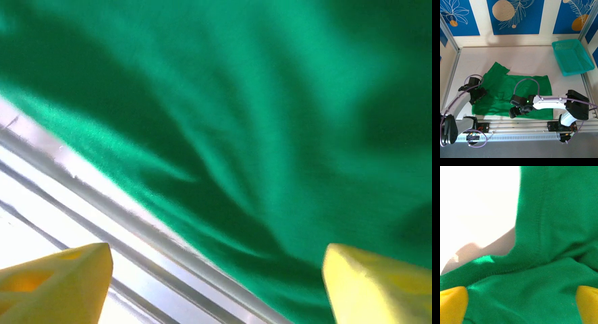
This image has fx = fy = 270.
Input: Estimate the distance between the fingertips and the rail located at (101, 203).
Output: I estimate 0.085 meters.
